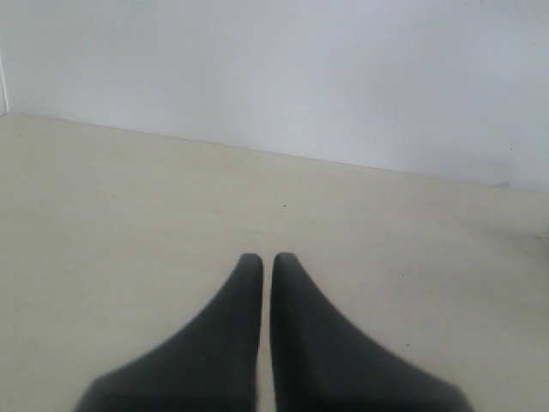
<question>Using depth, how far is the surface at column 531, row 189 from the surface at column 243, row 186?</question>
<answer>About 48.7 centimetres apart.</answer>
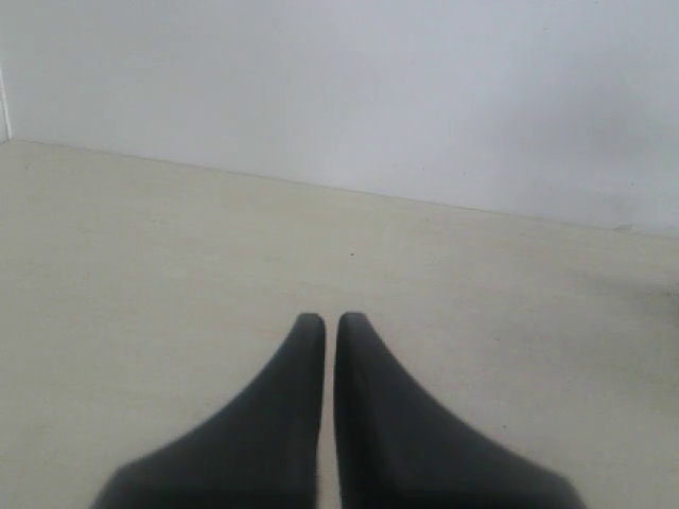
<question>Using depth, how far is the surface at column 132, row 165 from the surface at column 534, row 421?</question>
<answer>About 55.7 centimetres apart.</answer>
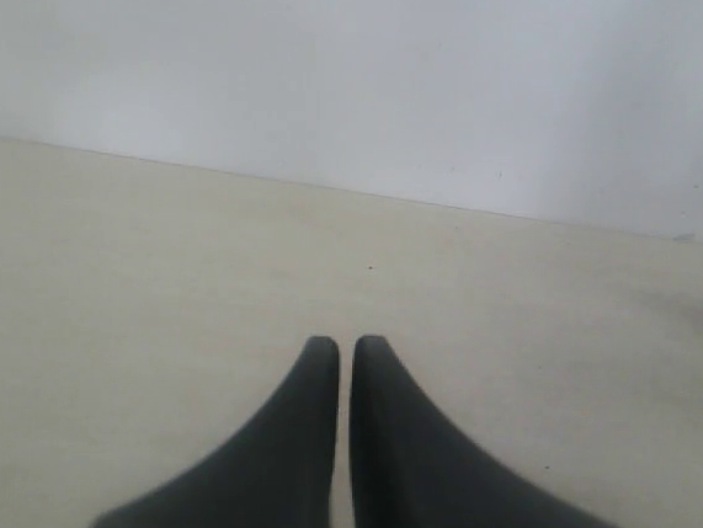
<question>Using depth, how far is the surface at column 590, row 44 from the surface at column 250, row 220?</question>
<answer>About 38.0 centimetres apart.</answer>
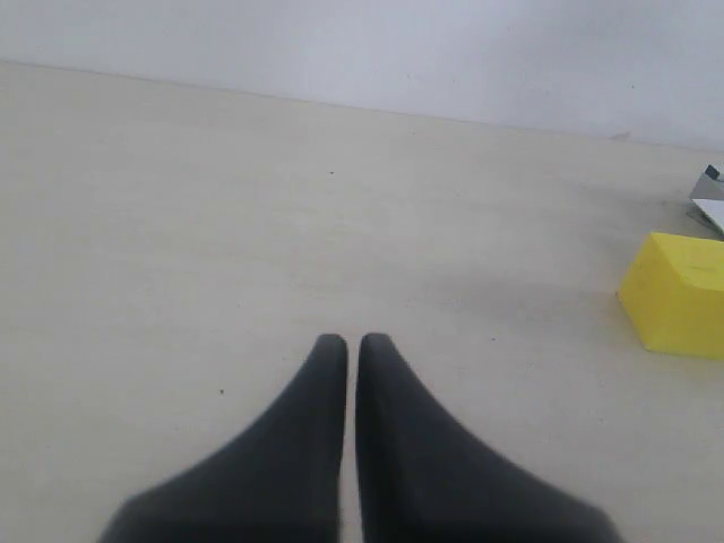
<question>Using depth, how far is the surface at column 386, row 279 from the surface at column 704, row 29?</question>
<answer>About 49.4 centimetres apart.</answer>
